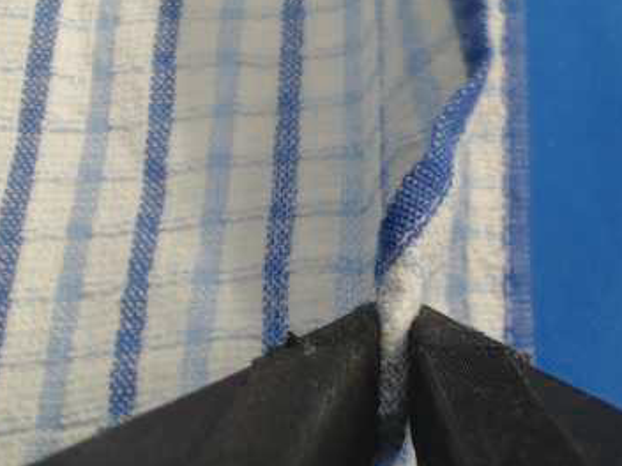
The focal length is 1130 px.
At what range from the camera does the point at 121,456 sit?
98mm

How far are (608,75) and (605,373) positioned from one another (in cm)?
8.1

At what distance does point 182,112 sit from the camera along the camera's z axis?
0.25 m

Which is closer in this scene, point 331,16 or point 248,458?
point 248,458

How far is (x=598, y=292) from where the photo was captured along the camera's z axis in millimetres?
255

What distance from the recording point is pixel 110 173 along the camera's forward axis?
24.5 centimetres

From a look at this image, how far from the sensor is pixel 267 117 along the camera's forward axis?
0.25m

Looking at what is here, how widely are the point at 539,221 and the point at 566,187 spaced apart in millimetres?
12

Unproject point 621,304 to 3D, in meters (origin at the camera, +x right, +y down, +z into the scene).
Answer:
(0.071, 0.016, 0.254)

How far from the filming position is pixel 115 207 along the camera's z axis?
9.52 inches

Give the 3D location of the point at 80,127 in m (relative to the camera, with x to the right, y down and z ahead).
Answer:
(-0.050, -0.023, 0.249)

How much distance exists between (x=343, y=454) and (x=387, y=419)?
0.101 feet

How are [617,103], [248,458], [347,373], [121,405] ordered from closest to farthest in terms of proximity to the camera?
[248,458] → [347,373] → [121,405] → [617,103]

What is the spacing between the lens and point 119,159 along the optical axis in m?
0.25

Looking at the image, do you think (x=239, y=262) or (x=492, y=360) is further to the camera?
(x=239, y=262)

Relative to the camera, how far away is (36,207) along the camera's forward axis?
238 millimetres

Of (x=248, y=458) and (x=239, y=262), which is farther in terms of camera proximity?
(x=239, y=262)

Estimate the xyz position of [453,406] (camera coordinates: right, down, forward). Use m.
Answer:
(0.014, 0.017, 0.112)

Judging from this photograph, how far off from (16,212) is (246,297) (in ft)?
0.17

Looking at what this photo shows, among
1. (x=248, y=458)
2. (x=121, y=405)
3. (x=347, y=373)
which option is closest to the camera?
(x=248, y=458)

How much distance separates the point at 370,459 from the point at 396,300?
0.02 m

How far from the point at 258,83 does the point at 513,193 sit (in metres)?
0.06

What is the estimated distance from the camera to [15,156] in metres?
0.24
